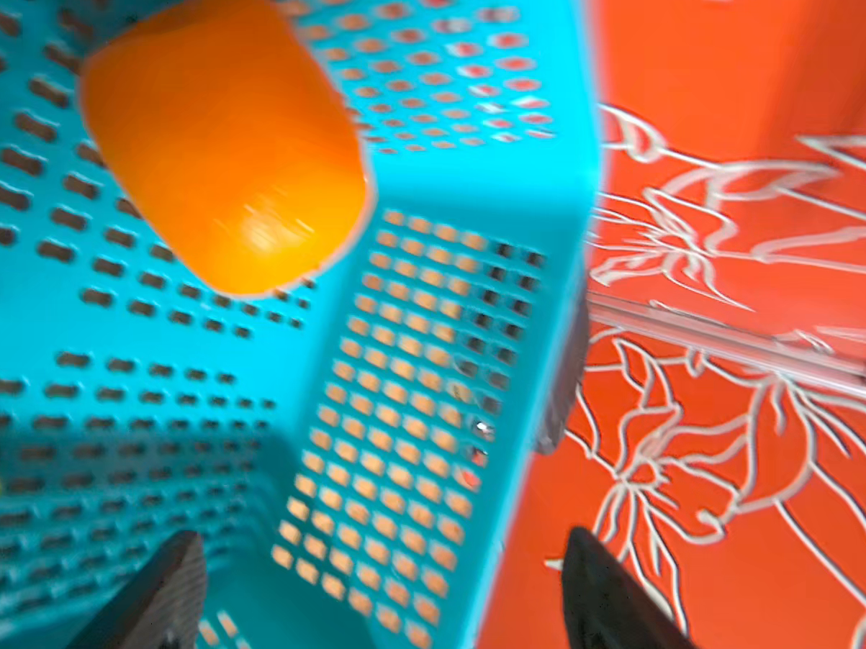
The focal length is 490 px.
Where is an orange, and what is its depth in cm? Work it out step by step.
Position in the image: (212, 106)
Edge pixels: (137, 208), (328, 78)
Apparent size = √((328 - 137)² + (208 - 78)²) = 231 px
Actual size ≈ 4.9 cm
Distance from the camera = focal length × actual size / apparent size = 490 × 4.9 / 231 = 10.4 cm
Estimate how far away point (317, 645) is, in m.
0.207
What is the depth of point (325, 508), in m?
0.222
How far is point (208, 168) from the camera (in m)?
0.098
